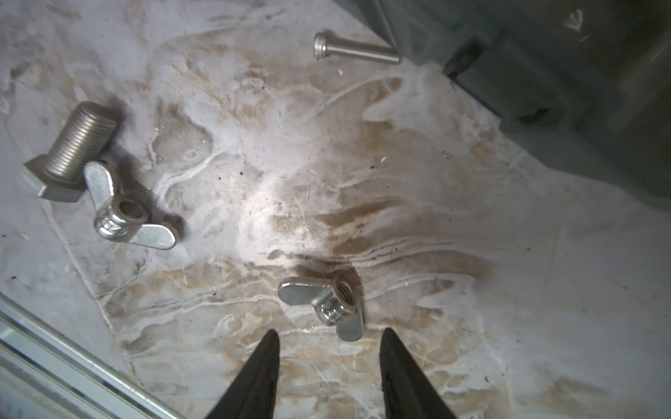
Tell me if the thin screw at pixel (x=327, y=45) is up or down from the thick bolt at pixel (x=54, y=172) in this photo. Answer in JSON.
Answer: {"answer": "up"}
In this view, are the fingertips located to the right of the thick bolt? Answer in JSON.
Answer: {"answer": true}
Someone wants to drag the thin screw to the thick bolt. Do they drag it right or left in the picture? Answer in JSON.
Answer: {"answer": "left"}
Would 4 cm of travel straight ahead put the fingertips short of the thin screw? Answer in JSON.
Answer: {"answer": true}
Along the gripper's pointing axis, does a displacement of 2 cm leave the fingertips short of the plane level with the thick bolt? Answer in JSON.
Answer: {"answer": true}
